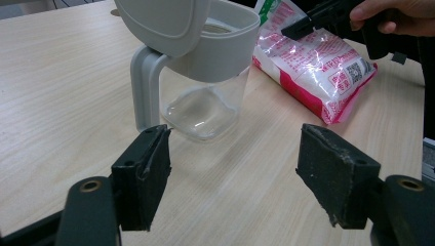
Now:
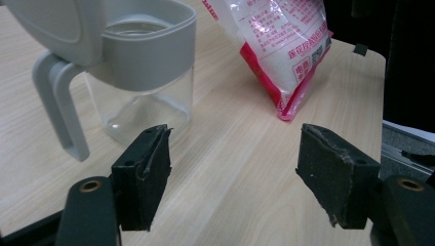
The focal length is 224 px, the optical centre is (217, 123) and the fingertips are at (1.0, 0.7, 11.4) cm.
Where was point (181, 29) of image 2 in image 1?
[246, 32]
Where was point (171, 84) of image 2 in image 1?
[228, 81]
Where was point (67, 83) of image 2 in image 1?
[159, 71]
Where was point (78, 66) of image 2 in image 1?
[170, 57]
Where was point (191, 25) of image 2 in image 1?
[254, 29]
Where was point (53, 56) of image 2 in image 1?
[148, 49]
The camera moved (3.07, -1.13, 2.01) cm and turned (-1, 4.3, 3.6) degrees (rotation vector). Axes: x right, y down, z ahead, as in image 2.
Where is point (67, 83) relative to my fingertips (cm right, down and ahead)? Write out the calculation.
Match in image 1: (159, 71)
Lens distortion: small
With the camera's turn undone = (159, 71) rotated by (1, -4.3, -3.6) degrees = (137, 70)
Disparity in x = 137 - 67 = 70 px
Pixels from centre = 137 - 217 = -80 px
Depth = (focal length * move right - pixels from centre * move ahead) / disparity = (224 * 3.07 - (-80) * 2.01) / 70 = (687.68 - (-160.8)) / 70 = 848.48 / 70 = 12.1 cm
Right of the camera = (x - centre x) * depth / focal length = (67 - 217) * 12.1 / 224 = -8.1 cm
Down from the camera = (y - centre y) * depth / focal length = (83 - 123) * 12.1 / 224 = -2.2 cm
From the fingertips = (right, down, depth) - fingertips = (-8.1, -2.2, 12.1) - (1.0, 0.7, 11.4) = (-9.1, -2.9, 0.7) cm
Is that point where the fingertips would close? no
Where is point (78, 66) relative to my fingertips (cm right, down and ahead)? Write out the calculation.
Match in image 1: (170, 57)
Lens distortion: small
With the camera's turn undone = (170, 57) rotated by (1, -4.3, -3.6) degrees = (148, 55)
Disparity in x = 148 - 78 = 70 px
Pixels from centre = 148 - 217 = -69 px
Depth = (focal length * move right - pixels from centre * move ahead) / disparity = (224 * 3.07 - (-69) * 2.01) / 70 = (687.68 - (-138.69)) / 70 = 826.37 / 70 = 11.8 cm
Right of the camera = (x - centre x) * depth / focal length = (78 - 217) * 11.8 / 224 = -7.3 cm
Down from the camera = (y - centre y) * depth / focal length = (66 - 123) * 11.8 / 224 = -3.0 cm
From the fingertips = (right, down, depth) - fingertips = (-7.3, -3.0, 11.8) - (1.0, 0.7, 11.4) = (-8.3, -3.7, 0.4) cm
Is that point where the fingertips would close? no
